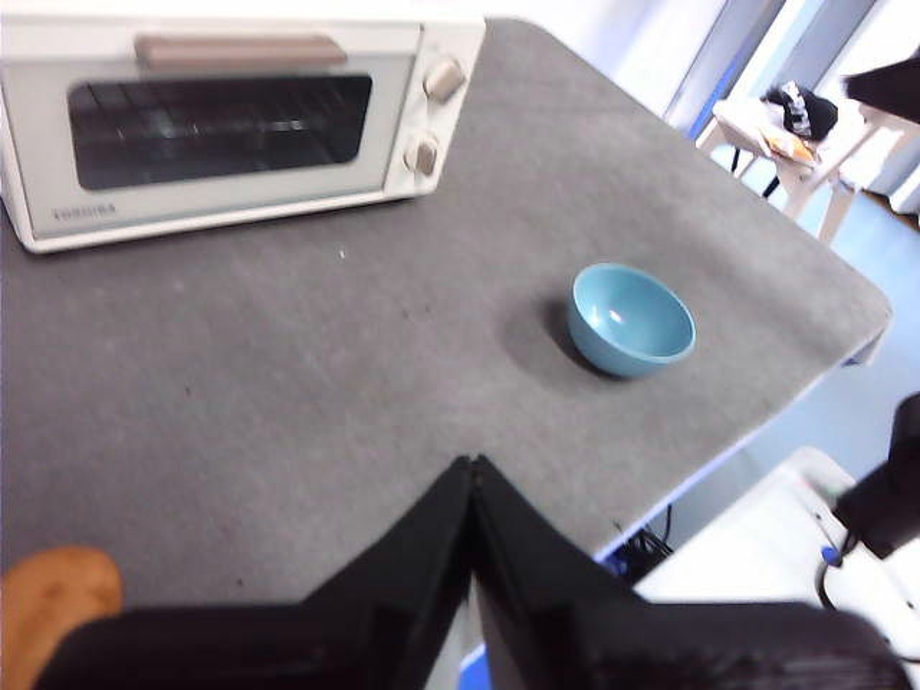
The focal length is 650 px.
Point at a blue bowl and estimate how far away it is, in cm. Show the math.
Location: (631, 318)
Edge pixels: (577, 274), (668, 365)
Size in pixels = sqrt((668 - 577)^2 + (365 - 274)^2) = 129 px
Real size: about 11.7 cm
Distance from the camera = focal length * real size / size in pixels = 650 * 11.7 / 129 = 59.0 cm
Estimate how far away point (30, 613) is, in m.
0.302
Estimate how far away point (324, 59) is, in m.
0.463
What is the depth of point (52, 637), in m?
0.296
